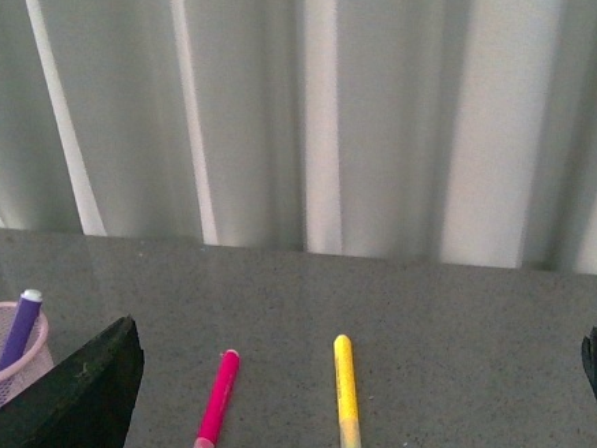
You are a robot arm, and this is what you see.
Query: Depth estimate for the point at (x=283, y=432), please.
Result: Somewhere near 43.4 centimeters.
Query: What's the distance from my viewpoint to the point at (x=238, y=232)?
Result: I'd say 68.7 centimeters.
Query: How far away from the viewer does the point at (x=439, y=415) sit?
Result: It's 44.2 centimeters away.
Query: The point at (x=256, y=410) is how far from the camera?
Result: Depth: 45.5 centimeters.
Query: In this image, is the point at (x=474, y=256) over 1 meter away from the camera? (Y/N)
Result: N
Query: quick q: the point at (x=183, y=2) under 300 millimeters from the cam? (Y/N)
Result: N
